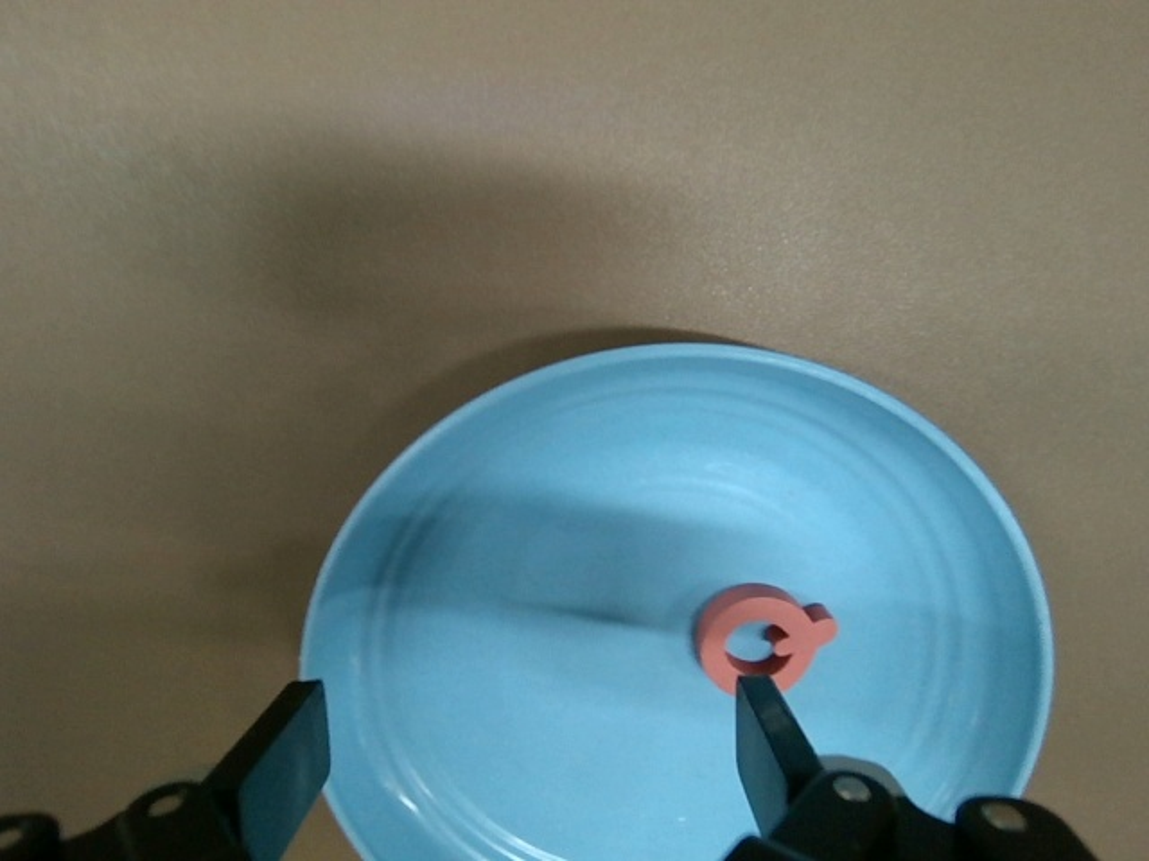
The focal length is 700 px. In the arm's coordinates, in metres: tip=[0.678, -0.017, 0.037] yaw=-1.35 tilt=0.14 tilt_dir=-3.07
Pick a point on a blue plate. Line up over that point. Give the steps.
Blue plate: at (541, 537)
Where the gripper would land: (542, 613)
Offset right in the image: about 0.000 m
Offset up in the image: about 0.024 m
Image right, in the arm's axes = (cos(yaw), sin(yaw)) = (cos(-1.35), sin(-1.35)) = (0.219, -0.976)
Image up, in the arm's axes = (-sin(yaw), cos(yaw)) = (0.976, 0.219)
Move = offset right * image right + offset up * image up = 0.000 * (0.219, -0.976) + 0.024 * (0.976, 0.219) = (0.023, 0.005) m
Target = tip + move = (0.678, -0.017) + (0.023, 0.005) = (0.701, -0.012) m
Distance to move = sqrt(0.023^2 + 0.005^2) = 0.024 m
Lined up before moving (within 0.02 m)? 0.024 >= 0.02, so no
